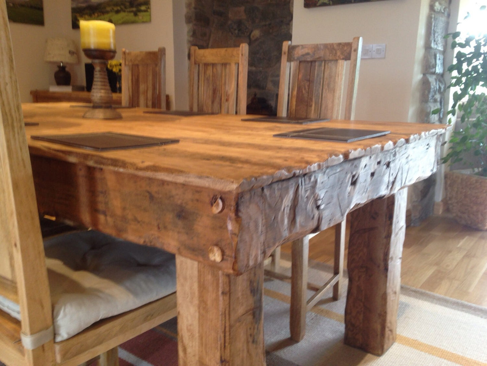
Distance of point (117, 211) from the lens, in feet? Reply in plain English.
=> I'd estimate 4.4 ft.
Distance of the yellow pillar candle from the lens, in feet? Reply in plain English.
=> I'd estimate 6.6 ft.
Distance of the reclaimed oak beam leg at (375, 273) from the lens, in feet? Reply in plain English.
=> I'd estimate 6.4 ft.
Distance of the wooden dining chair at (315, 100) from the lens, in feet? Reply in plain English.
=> I'd estimate 8.0 ft.
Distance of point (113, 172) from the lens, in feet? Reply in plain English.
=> I'd estimate 4.4 ft.
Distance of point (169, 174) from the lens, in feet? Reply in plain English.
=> I'd estimate 4.1 ft.
